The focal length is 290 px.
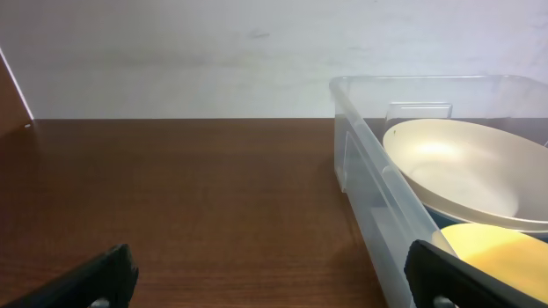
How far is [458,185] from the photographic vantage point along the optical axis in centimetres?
36.3

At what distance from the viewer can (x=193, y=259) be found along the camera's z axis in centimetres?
30.4

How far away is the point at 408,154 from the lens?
389 mm

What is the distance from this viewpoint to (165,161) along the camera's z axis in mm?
479

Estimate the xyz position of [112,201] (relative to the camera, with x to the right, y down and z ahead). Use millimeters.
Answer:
(-223, 65, 390)

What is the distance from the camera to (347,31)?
548mm

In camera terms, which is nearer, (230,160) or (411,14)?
(230,160)

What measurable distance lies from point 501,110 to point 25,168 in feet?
2.47

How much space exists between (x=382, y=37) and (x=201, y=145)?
402mm

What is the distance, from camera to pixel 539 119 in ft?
1.21

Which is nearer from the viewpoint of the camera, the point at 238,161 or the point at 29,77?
the point at 238,161

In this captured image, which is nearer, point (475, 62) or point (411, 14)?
point (411, 14)

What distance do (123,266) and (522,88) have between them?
0.51m

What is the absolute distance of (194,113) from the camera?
25.02 inches

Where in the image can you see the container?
[369, 174]

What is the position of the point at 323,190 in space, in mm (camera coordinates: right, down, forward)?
(70, 52, 407)

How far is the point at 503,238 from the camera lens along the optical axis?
23.9cm

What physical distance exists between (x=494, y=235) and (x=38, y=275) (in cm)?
43.5
